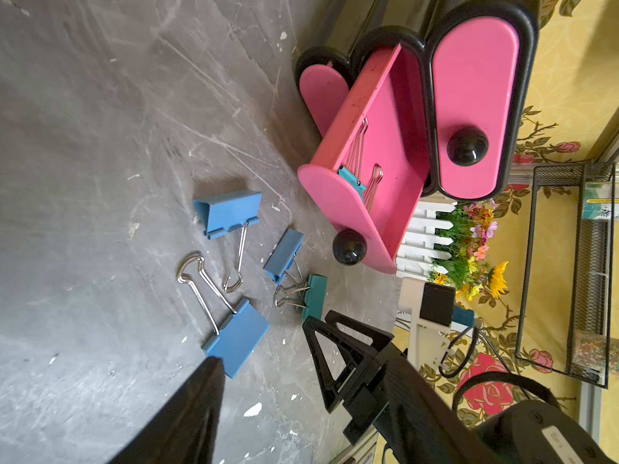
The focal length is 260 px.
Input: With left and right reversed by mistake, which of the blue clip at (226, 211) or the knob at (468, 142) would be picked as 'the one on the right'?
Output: The blue clip.
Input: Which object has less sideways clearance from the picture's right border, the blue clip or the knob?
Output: The knob.
